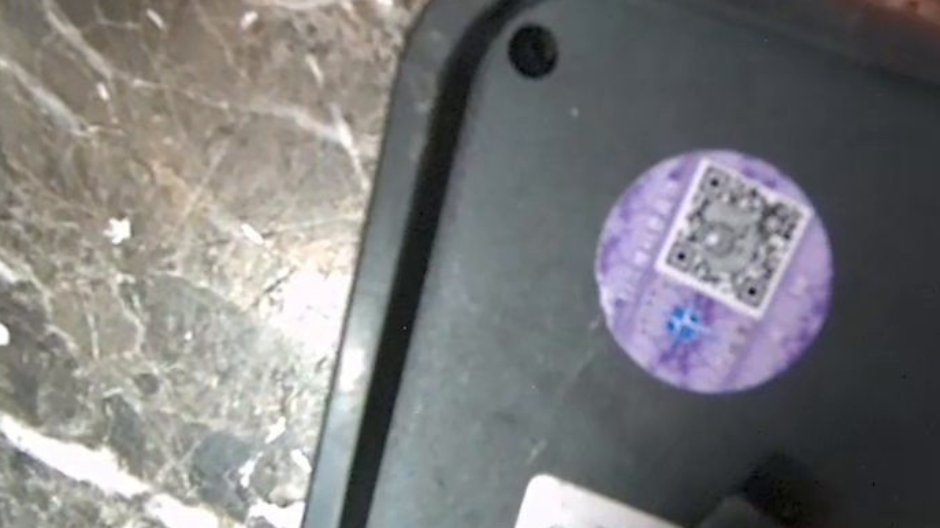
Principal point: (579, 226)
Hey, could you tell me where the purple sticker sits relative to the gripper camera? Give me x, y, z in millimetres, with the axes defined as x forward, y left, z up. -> 90, -13, 0
